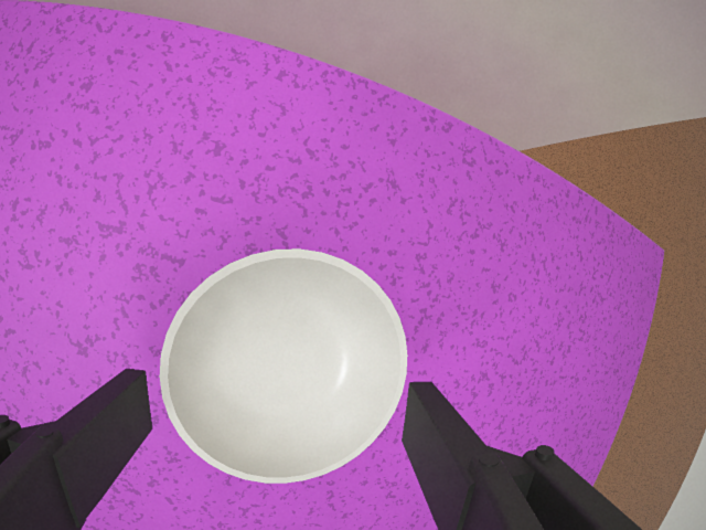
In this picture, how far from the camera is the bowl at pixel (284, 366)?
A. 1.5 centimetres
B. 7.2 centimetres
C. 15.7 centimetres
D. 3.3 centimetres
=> C
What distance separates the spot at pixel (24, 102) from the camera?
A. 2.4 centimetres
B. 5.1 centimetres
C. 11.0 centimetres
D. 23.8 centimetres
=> C
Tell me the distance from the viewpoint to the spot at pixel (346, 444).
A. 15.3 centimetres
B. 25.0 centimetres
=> A
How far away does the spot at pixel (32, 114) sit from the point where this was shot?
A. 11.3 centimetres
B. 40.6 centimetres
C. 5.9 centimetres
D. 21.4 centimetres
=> A
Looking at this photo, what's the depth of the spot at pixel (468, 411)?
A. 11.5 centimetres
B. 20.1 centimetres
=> B
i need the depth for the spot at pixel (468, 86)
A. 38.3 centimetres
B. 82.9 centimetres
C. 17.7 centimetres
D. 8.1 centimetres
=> A
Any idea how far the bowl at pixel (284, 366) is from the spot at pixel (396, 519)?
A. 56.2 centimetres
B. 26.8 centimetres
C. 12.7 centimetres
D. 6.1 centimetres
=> C
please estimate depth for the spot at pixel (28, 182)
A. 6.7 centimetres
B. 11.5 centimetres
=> B
